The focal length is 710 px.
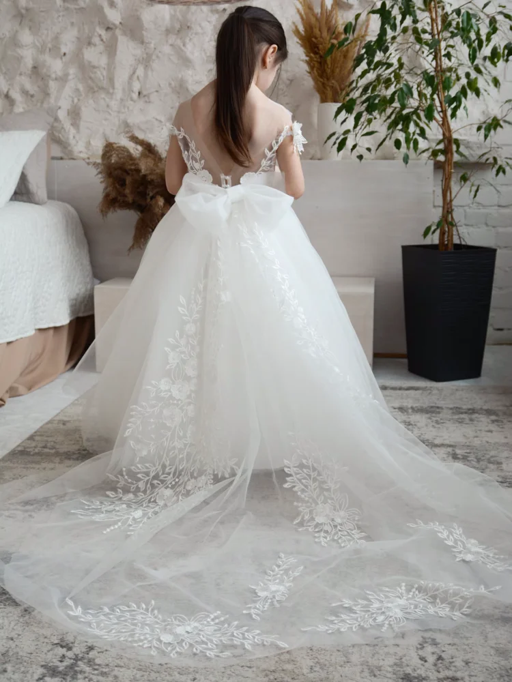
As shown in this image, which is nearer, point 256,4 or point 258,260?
point 258,260

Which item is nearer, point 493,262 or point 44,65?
point 493,262

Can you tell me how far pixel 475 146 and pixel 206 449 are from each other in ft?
7.42

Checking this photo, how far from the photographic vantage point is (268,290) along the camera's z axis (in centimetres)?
187

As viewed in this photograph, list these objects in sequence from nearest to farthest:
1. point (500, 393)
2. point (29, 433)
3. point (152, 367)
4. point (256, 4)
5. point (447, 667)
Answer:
point (447, 667) < point (152, 367) < point (29, 433) < point (500, 393) < point (256, 4)

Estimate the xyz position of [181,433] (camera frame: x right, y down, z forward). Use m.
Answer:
(-0.19, 0.24, 1.83)

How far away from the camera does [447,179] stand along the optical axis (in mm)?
2988

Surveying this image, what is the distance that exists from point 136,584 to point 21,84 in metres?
2.86

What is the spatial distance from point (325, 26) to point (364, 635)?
2.63 m

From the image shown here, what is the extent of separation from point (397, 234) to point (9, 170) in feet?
5.68

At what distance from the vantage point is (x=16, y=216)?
9.16 feet

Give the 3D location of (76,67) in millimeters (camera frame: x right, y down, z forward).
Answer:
(-875, -1333, 3461)

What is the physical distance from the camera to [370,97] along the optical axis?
279 cm

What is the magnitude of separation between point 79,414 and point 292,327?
3.39 feet

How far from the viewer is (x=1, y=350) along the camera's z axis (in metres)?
2.58

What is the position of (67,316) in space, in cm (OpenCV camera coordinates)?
(-82, -11, 312)

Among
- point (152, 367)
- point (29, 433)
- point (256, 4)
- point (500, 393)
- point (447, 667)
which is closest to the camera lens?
point (447, 667)

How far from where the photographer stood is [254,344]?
183 cm

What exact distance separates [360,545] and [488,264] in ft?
5.72

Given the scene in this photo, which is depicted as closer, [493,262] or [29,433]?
[29,433]

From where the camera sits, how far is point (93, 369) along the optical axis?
233 cm

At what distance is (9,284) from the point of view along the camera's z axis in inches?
104

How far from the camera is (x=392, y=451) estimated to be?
1.86m
